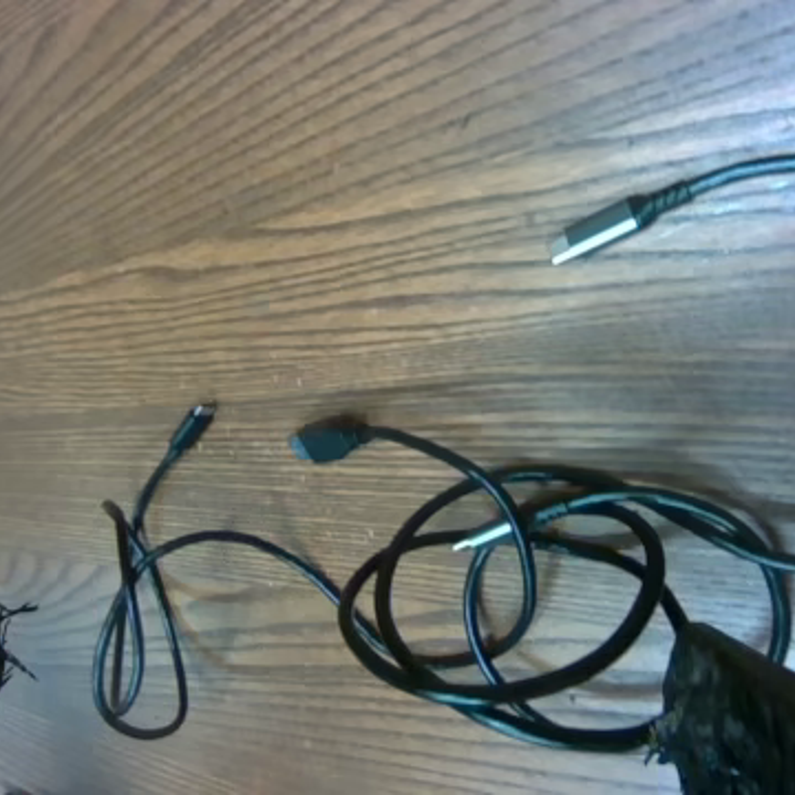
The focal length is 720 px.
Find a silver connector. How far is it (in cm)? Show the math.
Location: (601, 228)
Opposite edges: (550, 251), (632, 214)
Apparent size = sqrt((632 - 550)^2 + (251 - 214)^2) = 90 px
Physical size: about 2.7 cm
Distance = focal length * physical size / apparent size = 720 * 2.7 / 90 = 21.6 cm
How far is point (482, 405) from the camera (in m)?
0.259
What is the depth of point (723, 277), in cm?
20.7
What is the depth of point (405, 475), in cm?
28.4
